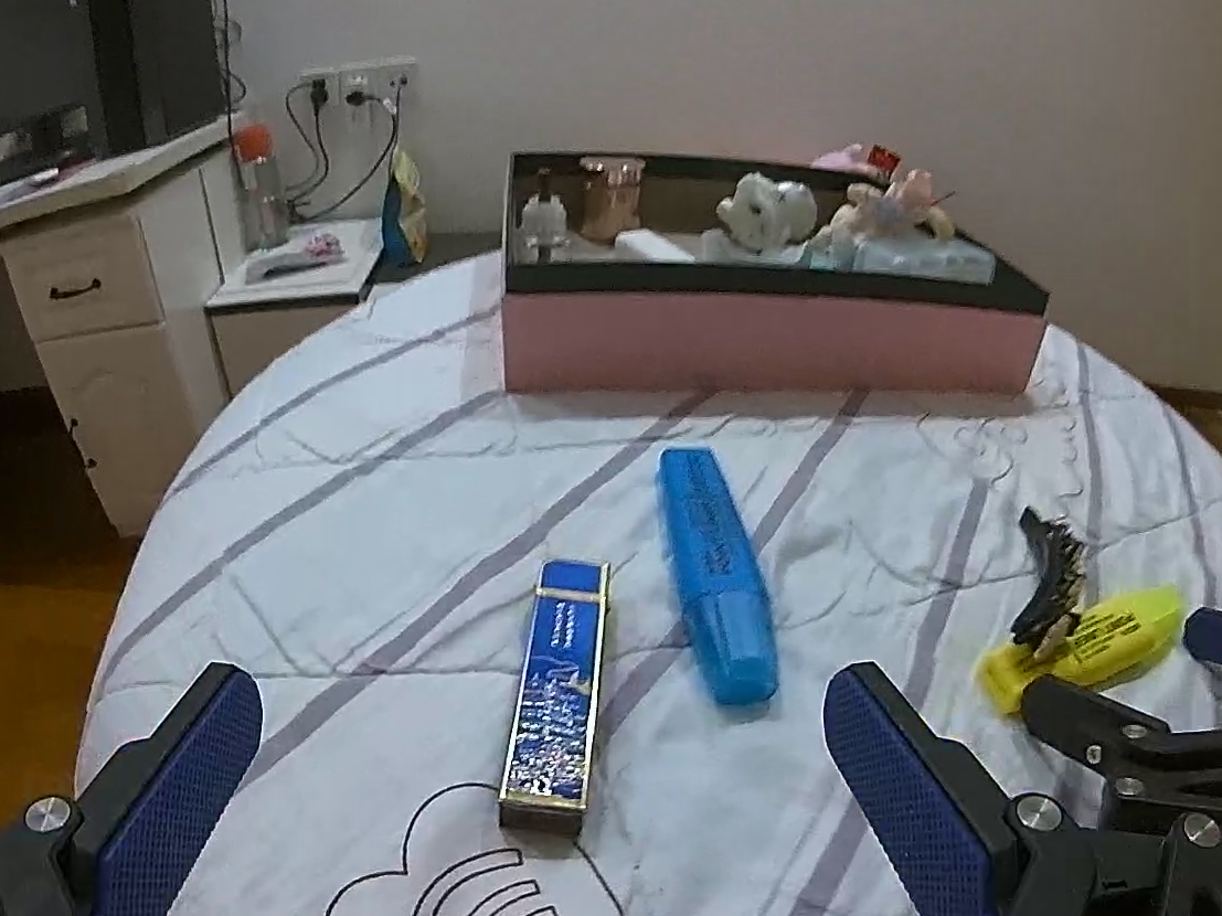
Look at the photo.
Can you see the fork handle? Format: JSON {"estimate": false}
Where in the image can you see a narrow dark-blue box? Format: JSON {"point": [556, 695]}
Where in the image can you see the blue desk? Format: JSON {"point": null}
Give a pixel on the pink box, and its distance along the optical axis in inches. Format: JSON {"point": [775, 326], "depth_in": 11}
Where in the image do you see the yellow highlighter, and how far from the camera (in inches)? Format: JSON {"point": [1095, 646], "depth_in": 6}
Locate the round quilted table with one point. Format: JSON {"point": [775, 850]}
